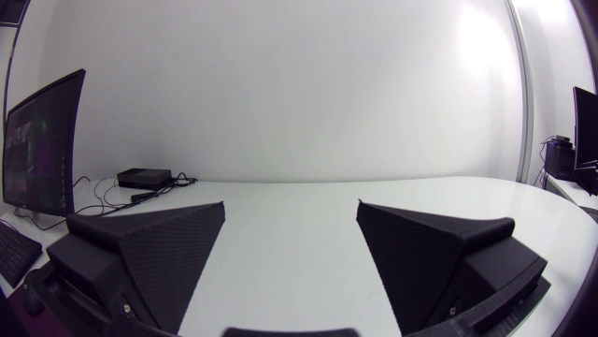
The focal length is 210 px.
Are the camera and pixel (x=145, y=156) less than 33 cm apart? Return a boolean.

False

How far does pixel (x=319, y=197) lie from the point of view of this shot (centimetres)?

65.3

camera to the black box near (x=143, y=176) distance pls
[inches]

26.4

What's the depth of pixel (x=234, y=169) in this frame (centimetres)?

80.5

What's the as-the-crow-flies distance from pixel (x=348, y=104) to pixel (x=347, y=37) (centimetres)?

25.8

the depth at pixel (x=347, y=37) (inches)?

27.3

